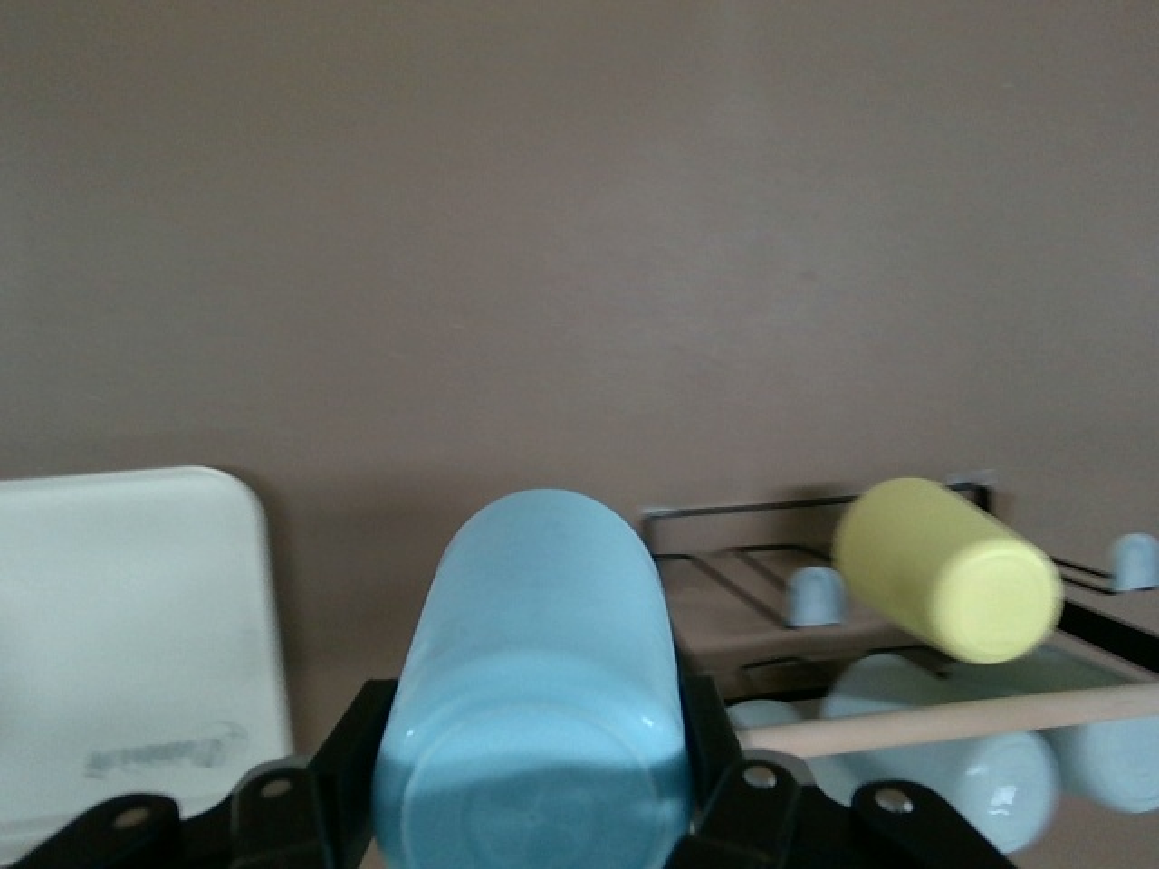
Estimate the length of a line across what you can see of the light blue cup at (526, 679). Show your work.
Physical size ≈ 5.2 cm
Edges: (401, 679), (676, 679)
Size in pixels = 676 - 401 = 275 px
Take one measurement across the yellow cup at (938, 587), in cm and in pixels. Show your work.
Physical size ≈ 6.3 cm
Edges: (909, 631), (986, 515)
Size in pixels = sqrt((986 - 909)^2 + (631 - 515)^2) = 139 px
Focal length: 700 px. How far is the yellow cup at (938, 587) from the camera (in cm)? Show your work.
Depth = focal length * physical size / size in pixels = 700 * 6.3 / 139 = 31.7 cm
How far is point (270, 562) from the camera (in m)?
0.418
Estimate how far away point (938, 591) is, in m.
0.297
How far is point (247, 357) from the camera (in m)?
0.405
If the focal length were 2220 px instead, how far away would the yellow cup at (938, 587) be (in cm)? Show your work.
Depth = focal length * physical size / size in pixels = 2220 * 6.3 / 139 = 100.6 cm
